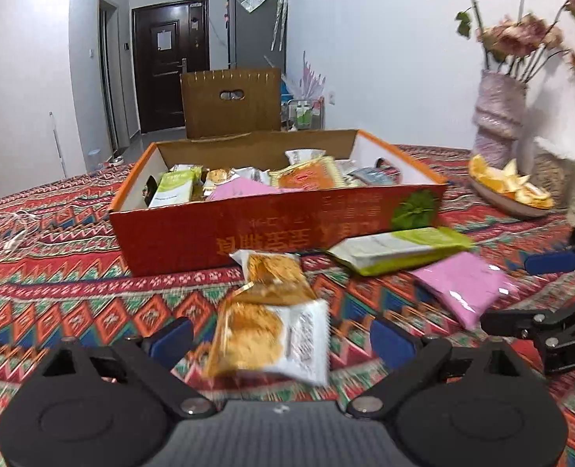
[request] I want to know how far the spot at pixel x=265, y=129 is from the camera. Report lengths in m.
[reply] About 1.114 metres
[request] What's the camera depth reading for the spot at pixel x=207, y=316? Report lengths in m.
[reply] About 0.214 metres
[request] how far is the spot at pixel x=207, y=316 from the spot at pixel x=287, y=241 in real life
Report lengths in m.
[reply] About 0.098 metres
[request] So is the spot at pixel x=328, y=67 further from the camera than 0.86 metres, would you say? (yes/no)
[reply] Yes
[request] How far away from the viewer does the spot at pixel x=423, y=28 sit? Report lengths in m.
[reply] About 0.828 metres
